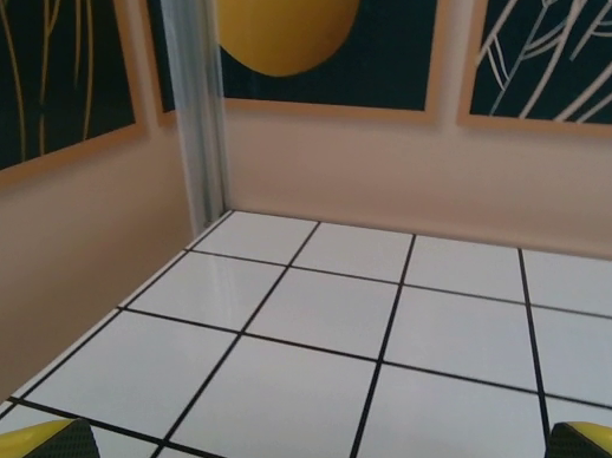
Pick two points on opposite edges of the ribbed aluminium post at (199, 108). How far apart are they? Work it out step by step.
Physical size ≈ 5.1 cm
Endpoints: (176, 111), (223, 105)
Size in pixels = √((223 - 176)² + (111 - 105)²) = 47 px
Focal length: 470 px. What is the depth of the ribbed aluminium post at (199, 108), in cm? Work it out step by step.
Distance = focal length · physical size / size in pixels = 470 · 5.1 / 47 = 51.0 cm
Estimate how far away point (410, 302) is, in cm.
36.7
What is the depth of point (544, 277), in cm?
39.9
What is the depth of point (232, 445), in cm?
25.0
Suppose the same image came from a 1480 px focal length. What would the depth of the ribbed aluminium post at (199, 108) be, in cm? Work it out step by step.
Distance = focal length · physical size / size in pixels = 1480 · 5.1 / 47 = 160.6 cm
